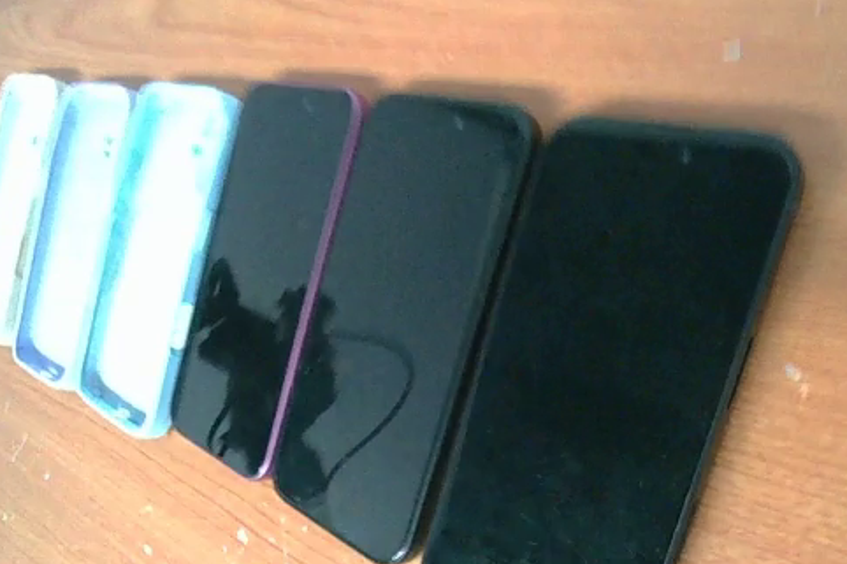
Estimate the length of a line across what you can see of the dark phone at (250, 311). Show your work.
Real span ≈ 14.3 cm
Edge pixels: (213, 454), (308, 89)
Apparent span = √((308 − 213)² + (454 − 89)²) = 377 px
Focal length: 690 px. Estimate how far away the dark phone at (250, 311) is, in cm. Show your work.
Depth = focal length × real span / apparent span = 690 × 14.3 / 377 = 26.2 cm
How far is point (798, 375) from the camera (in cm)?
15.9
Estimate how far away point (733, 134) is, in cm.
16.1
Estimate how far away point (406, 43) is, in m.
0.237
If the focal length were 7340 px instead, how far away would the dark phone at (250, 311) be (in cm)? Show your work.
Depth = focal length × real span / apparent span = 7340 × 14.3 / 377 = 278.4 cm
